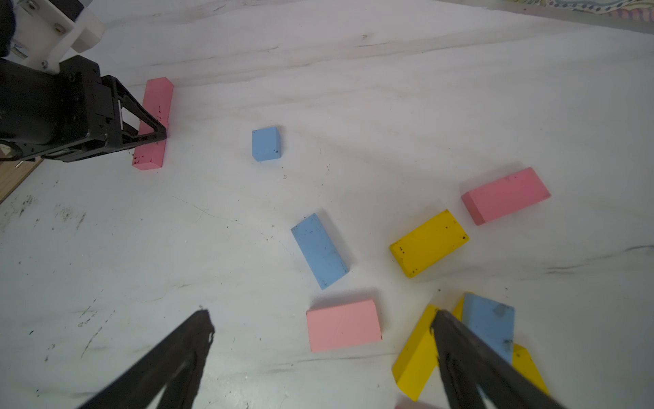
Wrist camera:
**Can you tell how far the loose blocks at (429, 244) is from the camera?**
200 mm.

